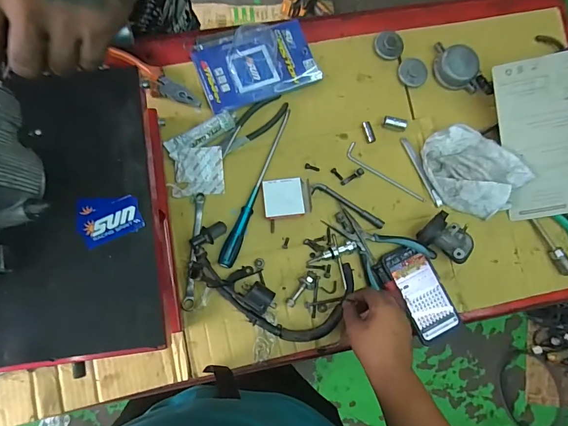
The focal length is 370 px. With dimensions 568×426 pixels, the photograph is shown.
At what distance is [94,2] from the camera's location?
25.8 cm

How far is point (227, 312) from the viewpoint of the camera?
1.946 feet

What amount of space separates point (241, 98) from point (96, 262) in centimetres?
37.1

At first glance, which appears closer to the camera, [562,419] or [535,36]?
[535,36]

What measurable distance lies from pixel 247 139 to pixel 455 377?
1.21 meters

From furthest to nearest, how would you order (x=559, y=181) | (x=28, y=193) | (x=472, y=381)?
(x=472, y=381), (x=559, y=181), (x=28, y=193)

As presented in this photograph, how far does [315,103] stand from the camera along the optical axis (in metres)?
0.68

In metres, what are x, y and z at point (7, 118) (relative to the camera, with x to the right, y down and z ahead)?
(-0.209, -0.071, 0.272)

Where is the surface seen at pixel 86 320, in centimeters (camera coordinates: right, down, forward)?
(-24.1, 13.0, 42.9)

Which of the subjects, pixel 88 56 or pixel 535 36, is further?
pixel 535 36

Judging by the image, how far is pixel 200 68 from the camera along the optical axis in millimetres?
660

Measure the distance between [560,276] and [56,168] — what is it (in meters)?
0.82

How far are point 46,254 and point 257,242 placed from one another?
31.0cm

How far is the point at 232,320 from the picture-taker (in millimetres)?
592

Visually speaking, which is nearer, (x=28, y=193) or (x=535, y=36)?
(x=28, y=193)

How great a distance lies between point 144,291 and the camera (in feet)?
1.43

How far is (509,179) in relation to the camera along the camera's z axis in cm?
68.2

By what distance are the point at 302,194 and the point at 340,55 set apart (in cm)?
28.0

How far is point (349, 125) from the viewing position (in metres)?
0.68

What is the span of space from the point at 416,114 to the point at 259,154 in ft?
0.99

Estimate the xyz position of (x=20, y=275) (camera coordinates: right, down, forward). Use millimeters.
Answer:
(-307, 73, 410)

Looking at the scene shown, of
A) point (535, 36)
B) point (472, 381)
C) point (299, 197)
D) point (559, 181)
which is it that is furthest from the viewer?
point (472, 381)

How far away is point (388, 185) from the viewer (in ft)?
2.21
